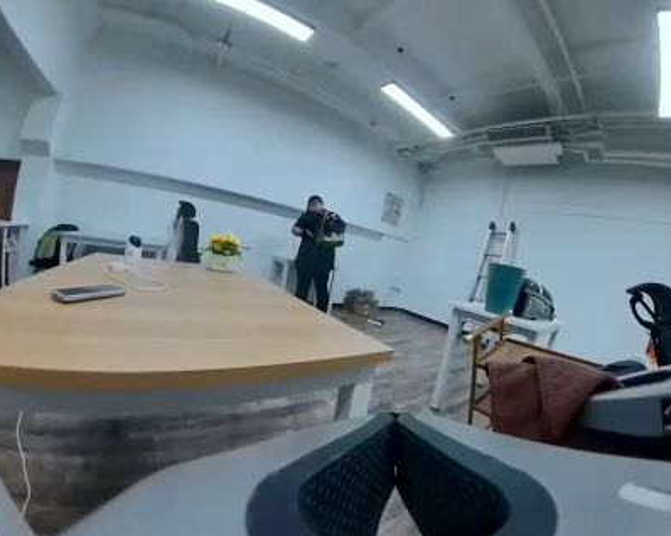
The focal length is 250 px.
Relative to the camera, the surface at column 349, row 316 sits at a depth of 3.94 metres.
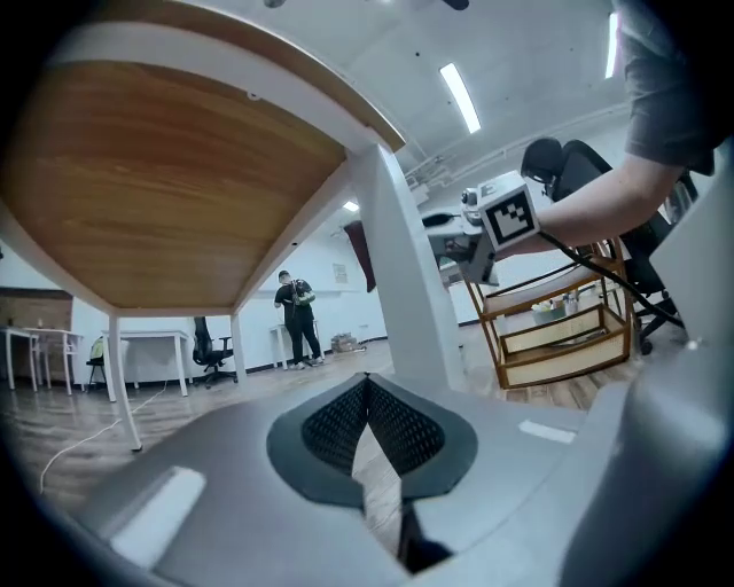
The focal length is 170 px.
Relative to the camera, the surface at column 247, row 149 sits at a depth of 0.16 metres.
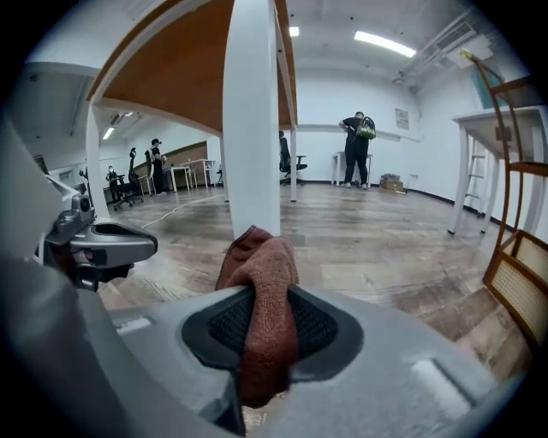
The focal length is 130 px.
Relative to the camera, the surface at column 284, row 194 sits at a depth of 1.62 metres.
